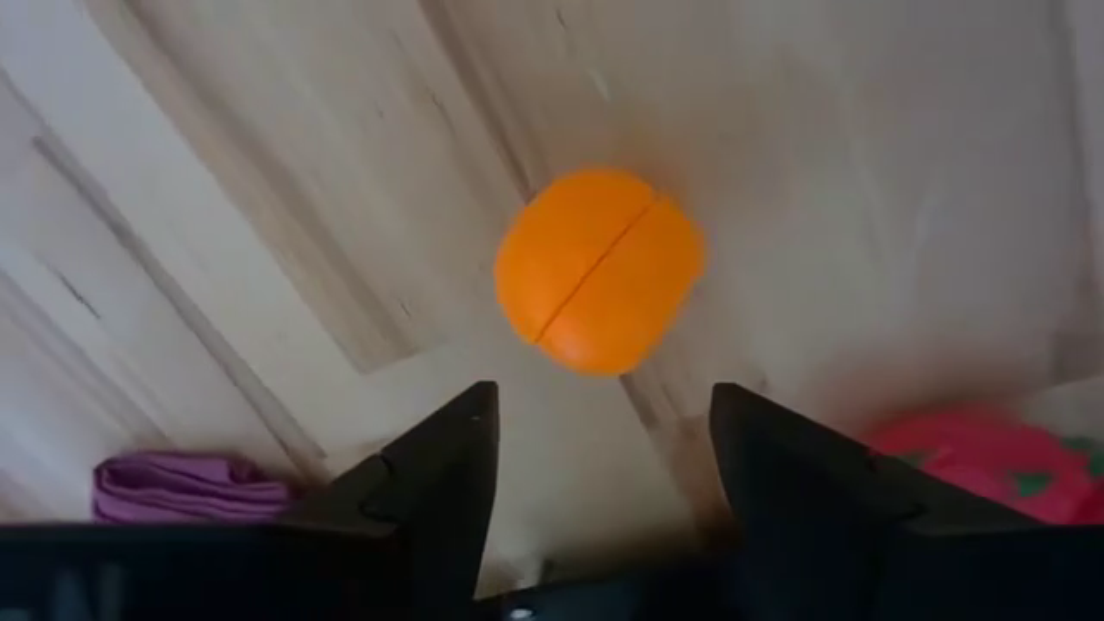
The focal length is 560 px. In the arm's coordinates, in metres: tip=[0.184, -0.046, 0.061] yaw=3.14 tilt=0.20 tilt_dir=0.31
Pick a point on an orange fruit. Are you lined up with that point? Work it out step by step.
Orange fruit: at (599, 264)
Going straight down, the gripper lands at: (621, 348)
Offset right in the image ≈ -0.006 m
Offset up in the image ≈ 0.019 m
Image right, in the arm's axes = (cos(yaw), sin(yaw)) = (cos(3.14), sin(3.14)) = (-1.000, 0.002)
Image up, in the arm's axes = (-sin(yaw), cos(yaw)) = (-0.002, -1.000)
Move = offset right * image right + offset up * image up = -0.006 * (-1.000, 0.002) + 0.019 * (-0.002, -1.000) = (0.006, -0.019) m
New position = tip + move = (0.184, -0.046) + (0.006, -0.019) = (0.190, -0.065) m
Length of the move = sqrt(0.006^2 + (-0.019)^2) = 0.01992 m
Lined up (within 0.02 m)? 0.01992 < 0.02, so yes
